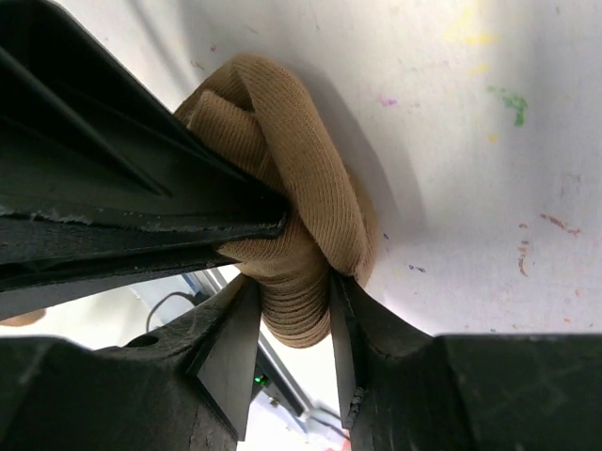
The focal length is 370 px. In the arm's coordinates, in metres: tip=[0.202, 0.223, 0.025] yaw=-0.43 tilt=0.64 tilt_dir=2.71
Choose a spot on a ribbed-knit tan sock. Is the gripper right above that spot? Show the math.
Ribbed-knit tan sock: pixel (251, 112)
Spot straight below the gripper: (323, 239)
Offset right in the image ≈ -0.016 m
Offset up in the image ≈ 0.065 m
Image right, in the arm's axes = (cos(yaw), sin(yaw)) = (cos(-0.43), sin(-0.43)) = (0.909, -0.417)
Image up, in the arm's axes = (-sin(yaw), cos(yaw)) = (0.417, 0.909)
Move = offset right × image right + offset up × image up = -0.016 × (0.909, -0.417) + 0.065 × (0.417, 0.909) = (0.013, 0.066) m
New position = tip + move = (0.202, 0.223) + (0.013, 0.066) = (0.215, 0.289) m
Distance to move = √(0.013² + 0.066²) = 0.067 m
Lined up (within 0.02 m)? 0.067 ≥ 0.02, so no
